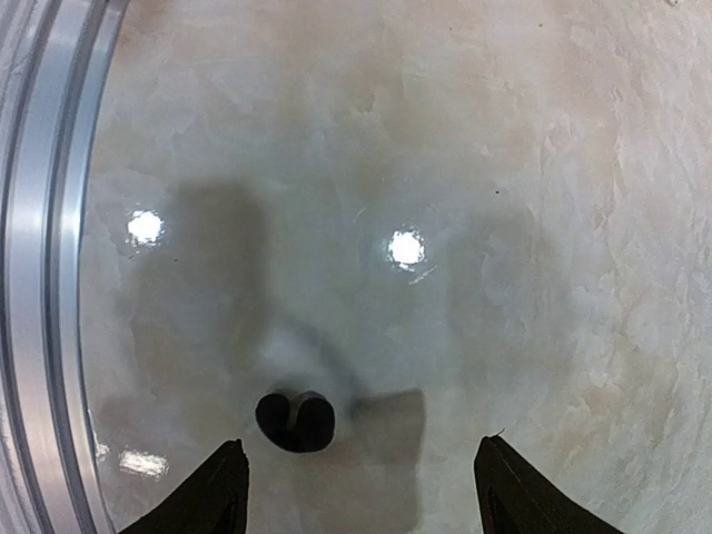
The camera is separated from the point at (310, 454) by 126 millimeters.
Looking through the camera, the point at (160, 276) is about 118 millimeters away.
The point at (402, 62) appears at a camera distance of 124 millimeters.
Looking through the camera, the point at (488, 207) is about 130 millimeters away.
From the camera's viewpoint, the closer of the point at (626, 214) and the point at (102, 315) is the point at (102, 315).
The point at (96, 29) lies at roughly 109 millimeters from the camera.
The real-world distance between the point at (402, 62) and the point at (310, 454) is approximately 146 millimeters.
